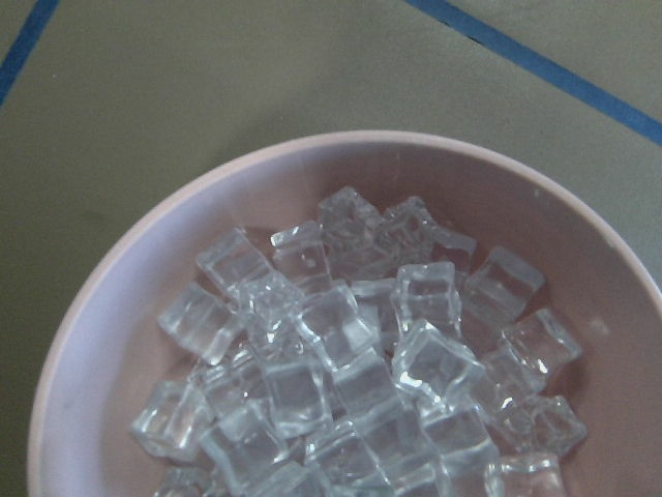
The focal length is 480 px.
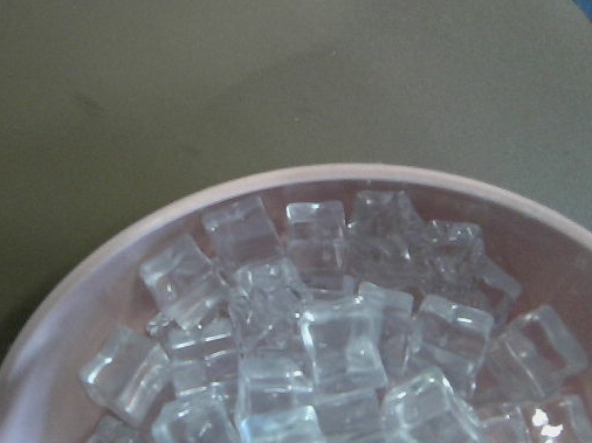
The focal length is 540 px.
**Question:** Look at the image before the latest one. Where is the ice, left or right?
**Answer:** Left

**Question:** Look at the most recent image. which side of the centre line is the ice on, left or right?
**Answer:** Left

